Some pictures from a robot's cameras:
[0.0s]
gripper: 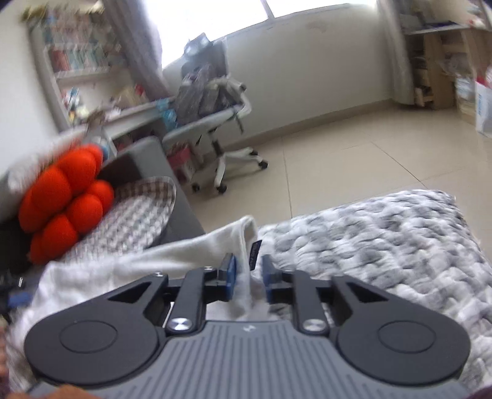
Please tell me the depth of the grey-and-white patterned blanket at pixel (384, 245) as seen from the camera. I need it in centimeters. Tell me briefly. Roughly 15.1 cm.
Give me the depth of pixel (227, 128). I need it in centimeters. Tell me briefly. Somewhere near 197.4 cm.
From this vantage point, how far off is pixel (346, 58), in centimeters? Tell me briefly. About 157.3 cm.
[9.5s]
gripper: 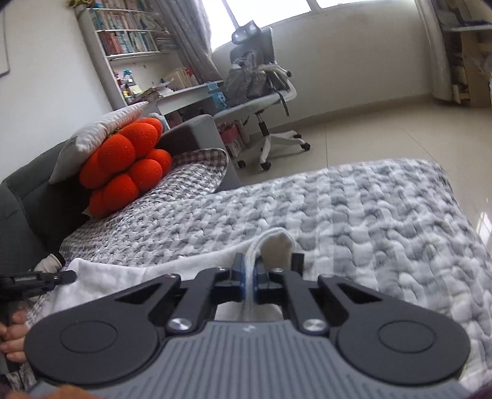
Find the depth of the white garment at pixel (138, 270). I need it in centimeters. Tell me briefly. The camera is 25.0 cm from the white garment at pixel (138, 270).
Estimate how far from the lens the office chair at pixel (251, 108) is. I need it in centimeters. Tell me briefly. Depth: 133.8 cm.
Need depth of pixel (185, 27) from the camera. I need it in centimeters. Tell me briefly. Looks like 161.1 cm.
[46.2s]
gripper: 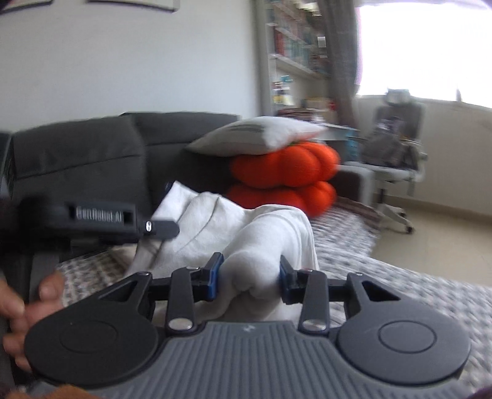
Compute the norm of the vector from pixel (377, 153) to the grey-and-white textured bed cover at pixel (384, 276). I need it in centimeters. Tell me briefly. It's about 129.7 cm.
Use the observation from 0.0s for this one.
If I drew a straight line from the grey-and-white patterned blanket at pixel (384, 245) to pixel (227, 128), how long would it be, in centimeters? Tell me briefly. Estimated: 197.7 cm.
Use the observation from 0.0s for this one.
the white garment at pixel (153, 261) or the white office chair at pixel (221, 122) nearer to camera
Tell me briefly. The white garment is closer.
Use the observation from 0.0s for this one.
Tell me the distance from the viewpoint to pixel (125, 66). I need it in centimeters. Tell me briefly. The camera is 161.1 cm from pixel (125, 66).
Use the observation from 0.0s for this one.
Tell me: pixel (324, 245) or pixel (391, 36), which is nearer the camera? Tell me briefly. Closer: pixel (324, 245)
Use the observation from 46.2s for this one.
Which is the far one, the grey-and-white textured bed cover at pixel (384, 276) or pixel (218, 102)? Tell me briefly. Pixel (218, 102), I'd say.
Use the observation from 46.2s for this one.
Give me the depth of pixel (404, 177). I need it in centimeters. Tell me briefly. Maybe 121.9 cm.
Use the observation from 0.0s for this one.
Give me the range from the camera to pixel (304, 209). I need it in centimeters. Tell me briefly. I'd estimate 95.8 cm.
